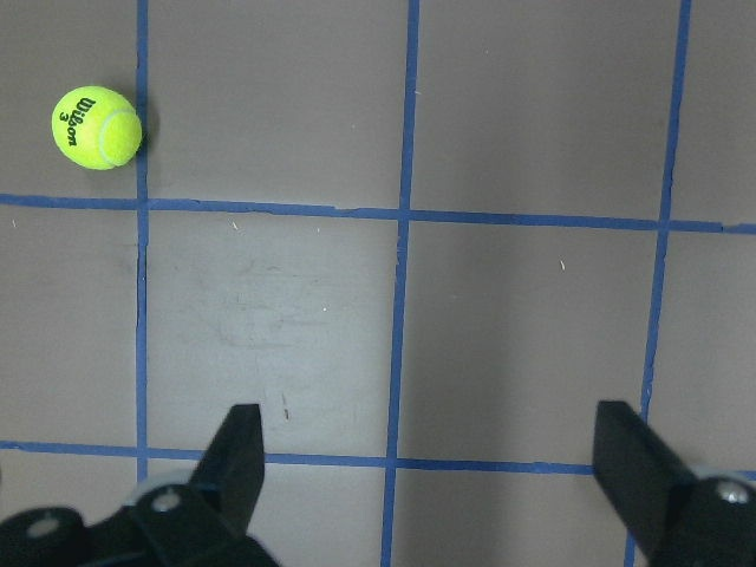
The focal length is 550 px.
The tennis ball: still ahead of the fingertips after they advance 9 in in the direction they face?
yes
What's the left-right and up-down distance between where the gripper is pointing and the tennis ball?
left: 9.9 in, then up: 4.1 in
